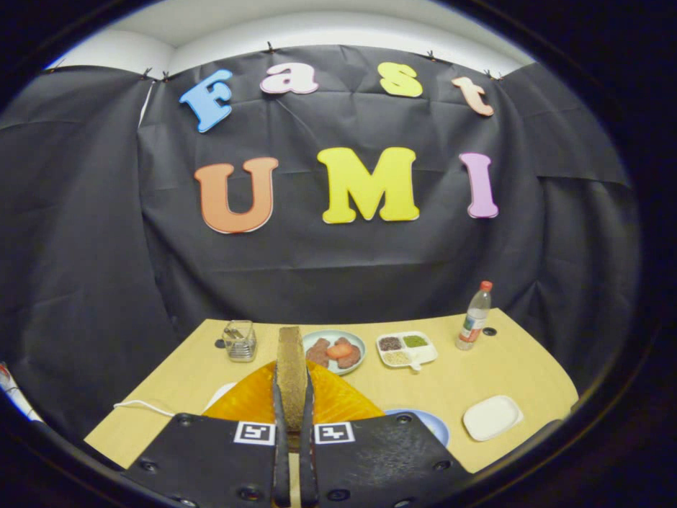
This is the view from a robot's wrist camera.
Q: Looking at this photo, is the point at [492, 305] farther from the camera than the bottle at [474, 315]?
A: Yes.
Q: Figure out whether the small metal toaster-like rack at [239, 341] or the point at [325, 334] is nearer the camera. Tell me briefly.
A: That would be the small metal toaster-like rack at [239, 341].
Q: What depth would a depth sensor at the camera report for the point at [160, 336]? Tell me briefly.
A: That's 701 mm.
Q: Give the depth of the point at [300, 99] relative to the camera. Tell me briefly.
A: 687 mm, roughly.
